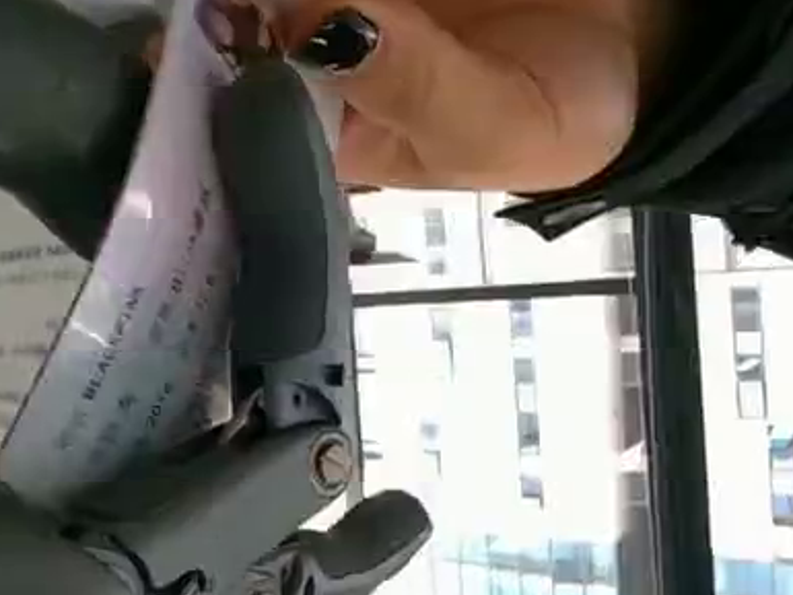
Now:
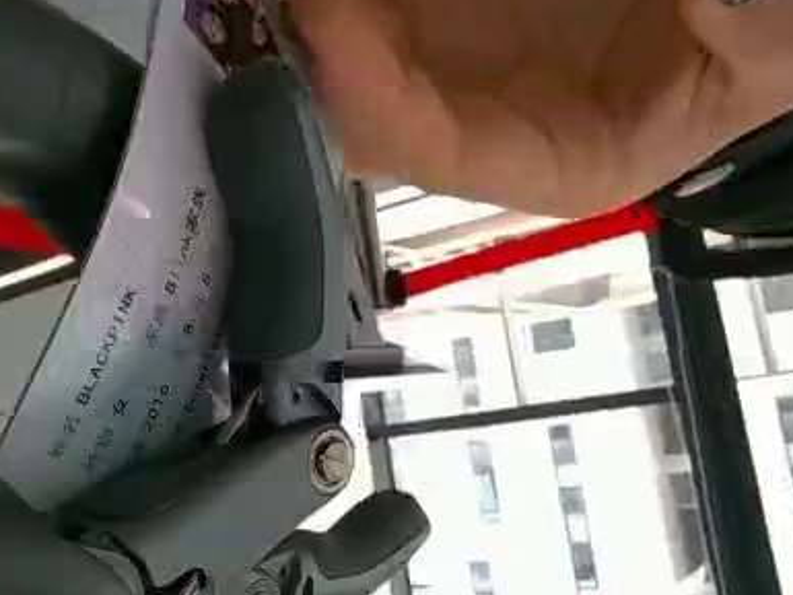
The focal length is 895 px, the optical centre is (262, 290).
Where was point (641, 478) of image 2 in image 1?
[594, 361]
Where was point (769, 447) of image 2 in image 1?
[717, 337]
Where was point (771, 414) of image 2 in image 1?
[724, 304]
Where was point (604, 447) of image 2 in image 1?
[560, 326]
